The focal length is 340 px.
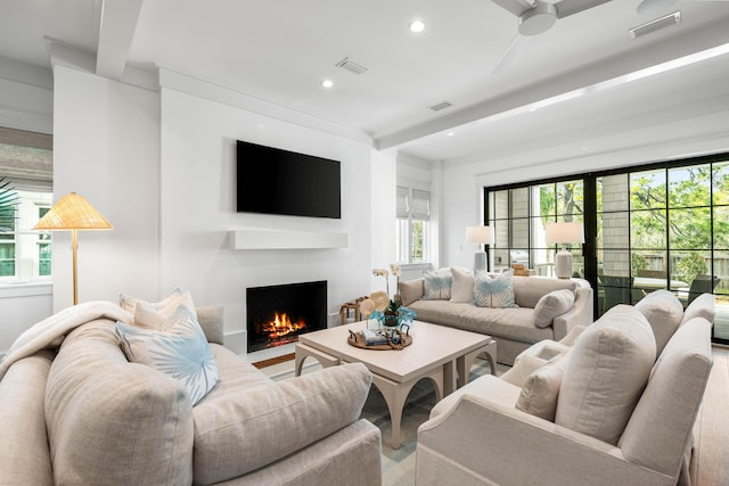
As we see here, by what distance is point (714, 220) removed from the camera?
3.74 m

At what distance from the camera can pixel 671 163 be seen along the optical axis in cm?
395

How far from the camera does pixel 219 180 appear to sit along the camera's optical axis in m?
3.26

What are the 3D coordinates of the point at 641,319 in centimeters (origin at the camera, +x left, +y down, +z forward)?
(-101, 28, 125)

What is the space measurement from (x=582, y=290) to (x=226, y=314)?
3.48 m

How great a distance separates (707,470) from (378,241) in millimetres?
3876

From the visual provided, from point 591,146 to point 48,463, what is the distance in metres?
5.36

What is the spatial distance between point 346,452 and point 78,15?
310 cm

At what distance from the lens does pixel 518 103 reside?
131 inches

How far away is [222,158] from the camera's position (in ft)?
10.8

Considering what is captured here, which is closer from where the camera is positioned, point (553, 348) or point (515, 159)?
point (553, 348)

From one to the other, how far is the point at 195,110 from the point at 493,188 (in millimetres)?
4404

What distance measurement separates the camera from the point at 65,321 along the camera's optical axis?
1362mm

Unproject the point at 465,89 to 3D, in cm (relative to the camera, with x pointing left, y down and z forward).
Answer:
(-97, -149, 332)

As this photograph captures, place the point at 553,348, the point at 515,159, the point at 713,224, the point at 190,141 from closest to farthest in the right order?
the point at 553,348, the point at 190,141, the point at 713,224, the point at 515,159

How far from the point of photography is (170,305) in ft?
6.64

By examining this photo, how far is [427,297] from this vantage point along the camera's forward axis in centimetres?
425

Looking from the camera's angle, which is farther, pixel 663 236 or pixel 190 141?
pixel 663 236

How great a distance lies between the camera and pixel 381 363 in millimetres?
2094

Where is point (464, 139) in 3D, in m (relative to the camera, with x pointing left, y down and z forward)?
(-1.41, -1.47, 4.86)

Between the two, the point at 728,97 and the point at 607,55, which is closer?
the point at 607,55

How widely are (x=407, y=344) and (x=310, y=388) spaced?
1535mm

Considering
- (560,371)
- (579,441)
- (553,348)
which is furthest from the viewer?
(553,348)
